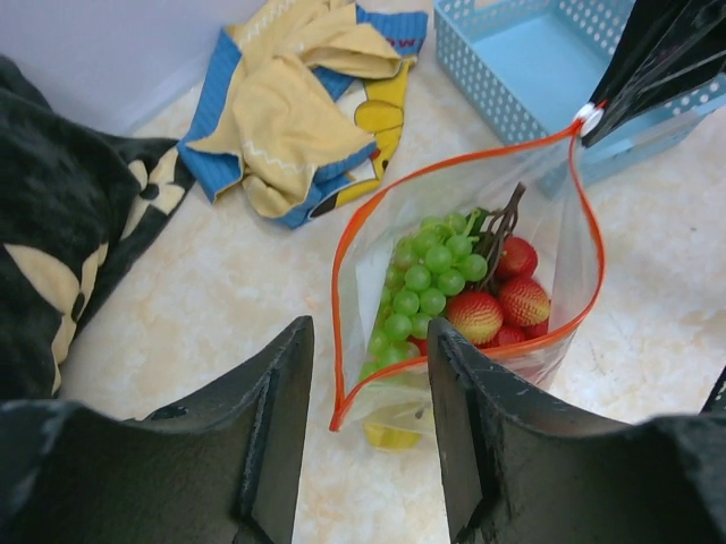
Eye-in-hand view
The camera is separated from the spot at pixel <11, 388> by 33.6 centimetres.
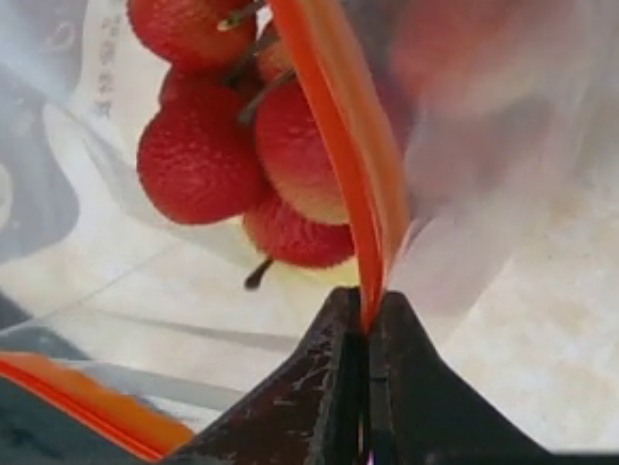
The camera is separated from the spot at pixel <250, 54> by 21.7 centimetres.
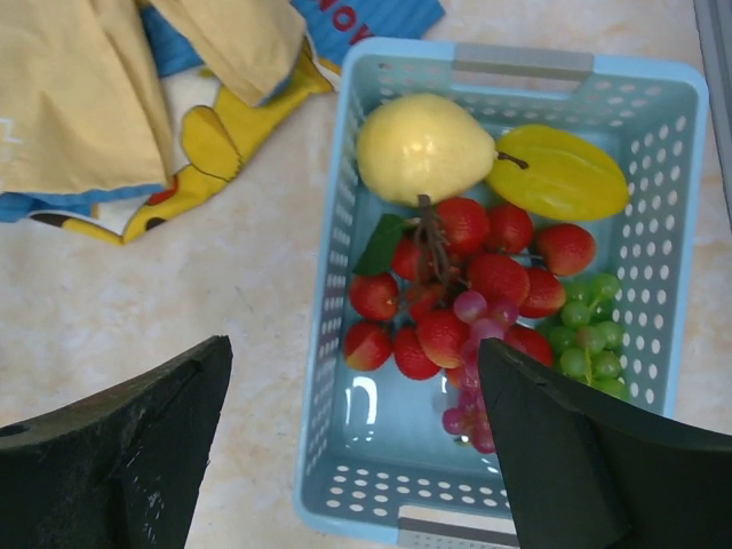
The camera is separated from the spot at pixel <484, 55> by 26.0 centimetres.
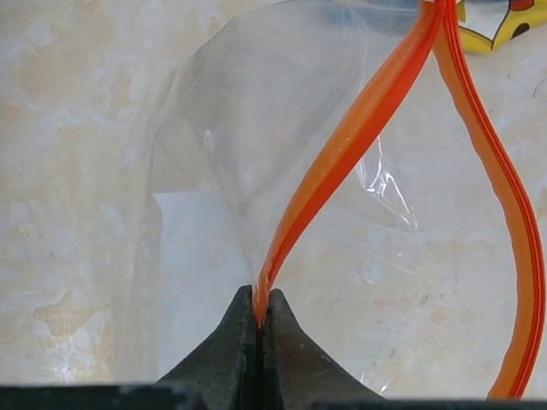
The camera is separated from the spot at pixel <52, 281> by 33.5 centimetres.
